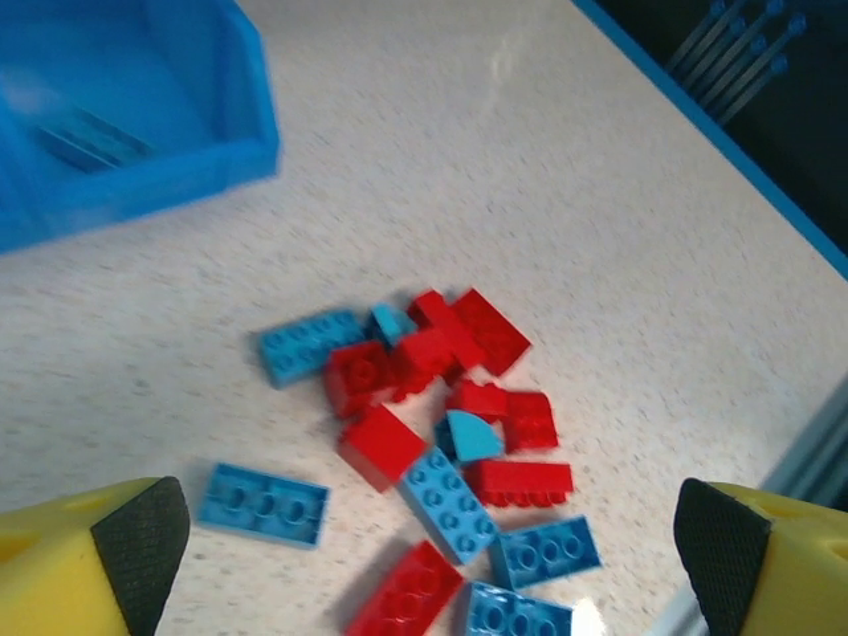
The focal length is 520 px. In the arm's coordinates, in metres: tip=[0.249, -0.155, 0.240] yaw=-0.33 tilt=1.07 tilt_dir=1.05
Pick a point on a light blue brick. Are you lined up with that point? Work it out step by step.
Light blue brick: pixel (457, 522)
Where the gripper would land if lowered straight down: (292, 595)
Error right in the picture ≈ 0.087 m
Error up in the picture ≈ 0.040 m
Picture right, in the arm's axes = (cos(yaw), sin(yaw)) = (cos(-0.33), sin(-0.33)) = (0.946, -0.324)
Picture up, in the arm's axes = (-sin(yaw), cos(yaw)) = (0.324, 0.946)
Move = error right × picture right + error up × picture up = 0.087 × (0.946, -0.324) + 0.040 × (0.324, 0.946) = (0.095, 0.010) m
New position = tip + move = (0.249, -0.155) + (0.095, 0.010) = (0.344, -0.145) m
Distance to move = √(0.095² + 0.010²) = 0.096 m
Lined up (within 0.02 m)? 0.096 ≥ 0.02, so no
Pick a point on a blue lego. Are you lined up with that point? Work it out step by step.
Blue lego: pixel (248, 502)
Where the gripper would land if lowered straight down: (292, 595)
Error right in the picture ≈ -0.031 m
Error up in the picture ≈ 0.042 m
Picture right, in the arm's axes = (cos(yaw), sin(yaw)) = (cos(-0.33), sin(-0.33)) = (0.946, -0.324)
Picture up, in the arm's axes = (-sin(yaw), cos(yaw)) = (0.324, 0.946)
Move = error right × picture right + error up × picture up = -0.031 × (0.946, -0.324) + 0.042 × (0.324, 0.946) = (-0.016, 0.050) m
New position = tip + move = (0.249, -0.155) + (-0.016, 0.050) = (0.233, -0.105) m
Distance to move = √((-0.016)² + 0.050²) = 0.052 m
Lined up (within 0.02 m)? 0.052 ≥ 0.02, so no
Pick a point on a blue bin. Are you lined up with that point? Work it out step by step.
Blue bin: pixel (137, 109)
Where the gripper would land if lowered straight down: (292, 595)
Error right in the picture ≈ -0.168 m
Error up in the picture ≈ 0.323 m
Picture right, in the arm's axes = (cos(yaw), sin(yaw)) = (cos(-0.33), sin(-0.33)) = (0.946, -0.324)
Picture up, in the arm's axes = (-sin(yaw), cos(yaw)) = (0.324, 0.946)
Move = error right × picture right + error up × picture up = -0.168 × (0.946, -0.324) + 0.323 × (0.324, 0.946) = (-0.054, 0.360) m
New position = tip + move = (0.249, -0.155) + (-0.054, 0.360) = (0.195, 0.205) m
Distance to move = √((-0.054)² + 0.360²) = 0.364 m
Lined up (within 0.02 m)? 0.364 ≥ 0.02, so no
